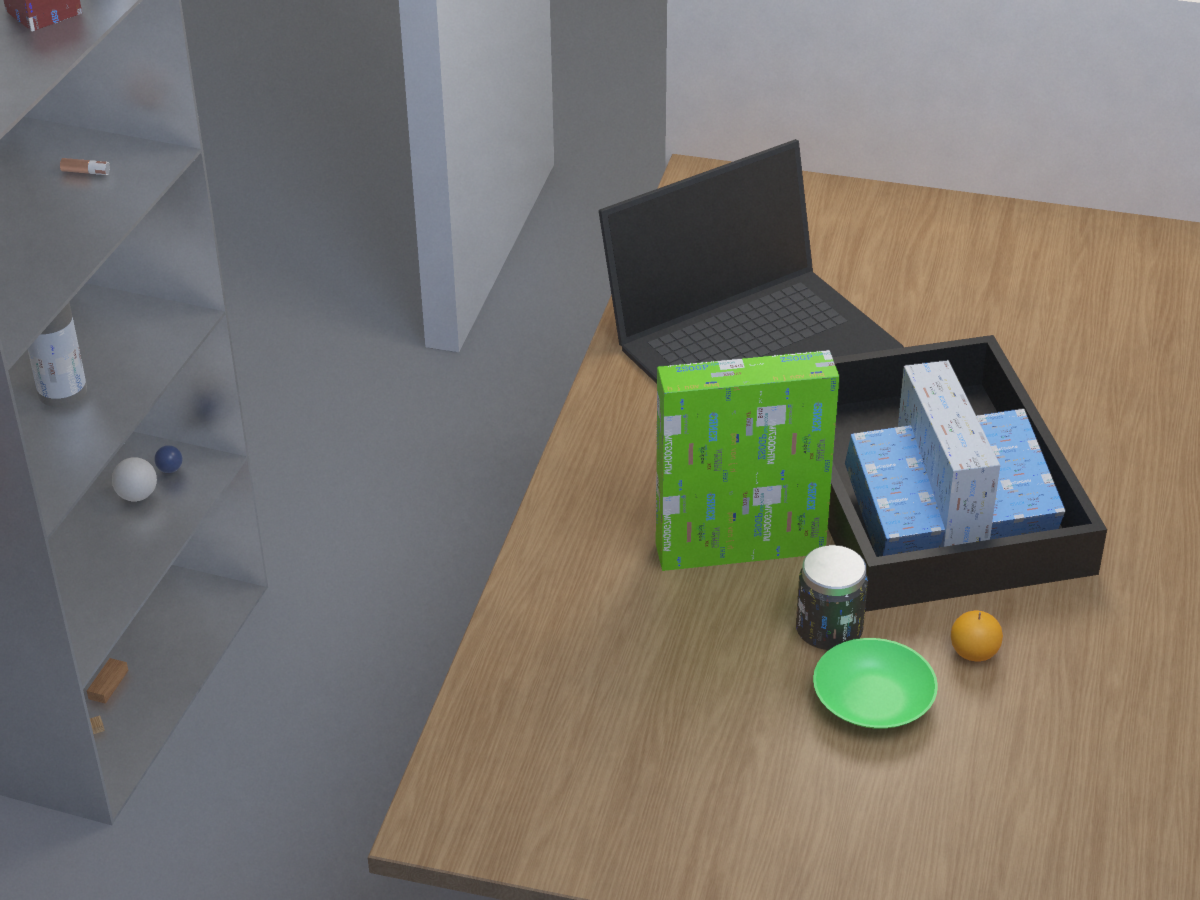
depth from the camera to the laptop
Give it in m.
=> 3.06 m
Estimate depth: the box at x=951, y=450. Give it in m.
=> 2.60 m
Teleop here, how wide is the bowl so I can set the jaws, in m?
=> 0.14 m
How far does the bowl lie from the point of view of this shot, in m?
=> 2.52 m
